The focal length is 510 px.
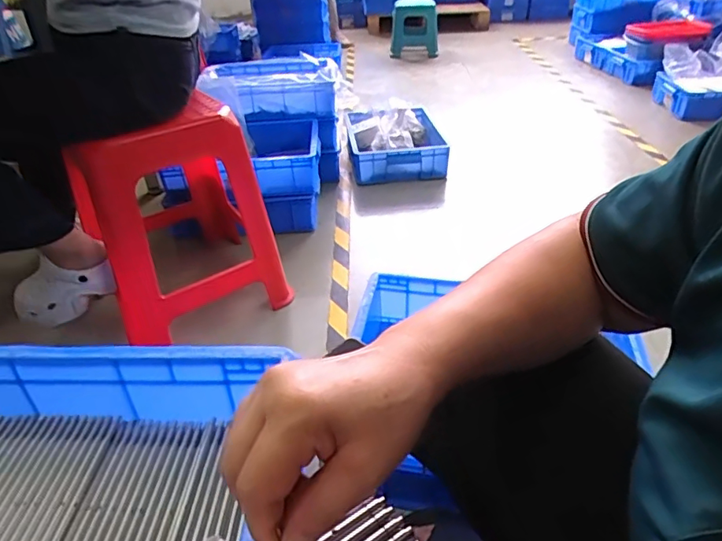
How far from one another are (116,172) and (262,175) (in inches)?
18.20

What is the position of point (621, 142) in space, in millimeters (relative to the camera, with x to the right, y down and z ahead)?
(950, -466, 1872)

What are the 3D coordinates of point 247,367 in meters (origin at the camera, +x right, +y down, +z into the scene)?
(-0.098, 0.084, 0.441)

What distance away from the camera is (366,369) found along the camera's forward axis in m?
0.264

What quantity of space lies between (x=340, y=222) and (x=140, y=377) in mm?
1033

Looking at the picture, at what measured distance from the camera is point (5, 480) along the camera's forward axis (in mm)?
420

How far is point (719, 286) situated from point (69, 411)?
508 mm

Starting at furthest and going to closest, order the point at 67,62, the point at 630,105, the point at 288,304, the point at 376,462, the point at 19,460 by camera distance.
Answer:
the point at 630,105, the point at 288,304, the point at 67,62, the point at 19,460, the point at 376,462

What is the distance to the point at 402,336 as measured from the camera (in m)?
0.294

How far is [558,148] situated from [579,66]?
2.127 feet

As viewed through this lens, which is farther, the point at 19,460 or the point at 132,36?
the point at 132,36

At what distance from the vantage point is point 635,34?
2.241 meters

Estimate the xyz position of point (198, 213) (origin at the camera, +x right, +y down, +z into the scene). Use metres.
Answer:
(-0.392, -0.137, 1.234)

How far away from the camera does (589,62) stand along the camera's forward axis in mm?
2505

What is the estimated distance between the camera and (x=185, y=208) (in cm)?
121.3

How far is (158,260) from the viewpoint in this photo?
1264 mm

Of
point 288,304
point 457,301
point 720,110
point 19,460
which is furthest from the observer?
point 720,110

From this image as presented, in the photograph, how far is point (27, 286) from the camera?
931mm

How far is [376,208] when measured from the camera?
150.7cm

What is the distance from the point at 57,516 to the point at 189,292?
1.968 feet

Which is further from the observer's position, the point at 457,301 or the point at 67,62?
the point at 67,62

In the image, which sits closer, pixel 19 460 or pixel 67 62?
pixel 19 460

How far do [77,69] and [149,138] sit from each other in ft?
0.449
